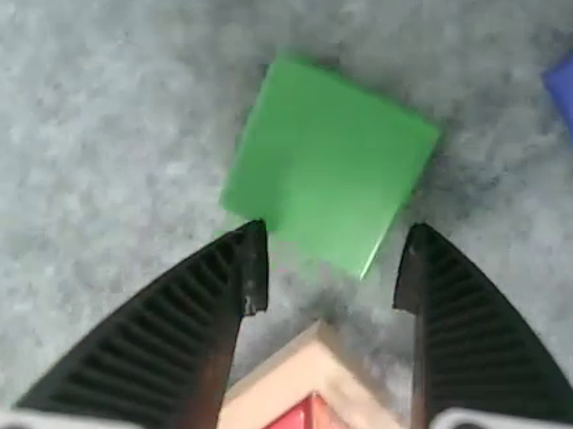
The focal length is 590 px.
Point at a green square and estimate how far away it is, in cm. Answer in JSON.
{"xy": [330, 159], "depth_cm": 12.2}
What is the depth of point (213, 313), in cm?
9.9
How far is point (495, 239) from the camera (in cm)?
12.8
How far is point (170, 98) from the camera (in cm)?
13.9
